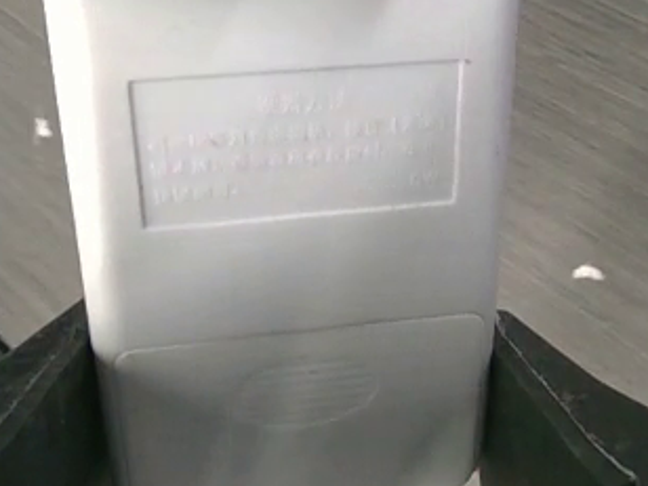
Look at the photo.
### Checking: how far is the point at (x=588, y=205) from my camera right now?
Approximately 13.2 in

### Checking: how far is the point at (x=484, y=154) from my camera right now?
Approximately 4.3 in

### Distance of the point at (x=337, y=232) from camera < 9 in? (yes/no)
Yes

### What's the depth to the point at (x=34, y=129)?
Approximately 18.3 in

